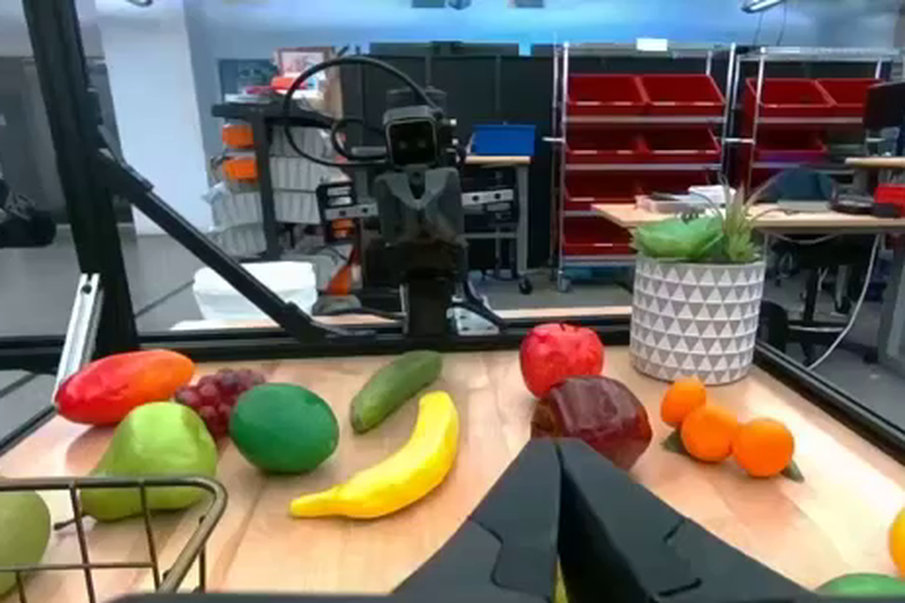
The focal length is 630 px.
<question>Moving the pear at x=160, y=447 away from the photo's centre by pulling: which side is the puller on, left or right?</question>
<answer>left</answer>
<question>If the camera image were mistakenly flipped horizontally, would the pear appear to the left or right of the gripper?</question>
<answer>right</answer>
